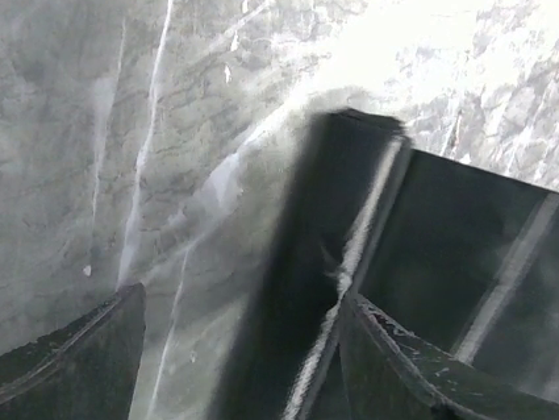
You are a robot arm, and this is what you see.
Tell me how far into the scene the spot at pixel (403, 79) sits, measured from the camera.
19.2 centimetres
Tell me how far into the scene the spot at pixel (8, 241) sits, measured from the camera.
12.5 centimetres
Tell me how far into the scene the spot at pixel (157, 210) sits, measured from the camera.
14.7 centimetres
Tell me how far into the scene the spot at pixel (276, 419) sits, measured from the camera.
17.6 centimetres
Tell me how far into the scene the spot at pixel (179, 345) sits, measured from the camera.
16.5 centimetres
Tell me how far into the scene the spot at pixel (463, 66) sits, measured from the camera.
21.0 centimetres
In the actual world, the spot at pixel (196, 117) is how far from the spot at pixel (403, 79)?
8.5 centimetres
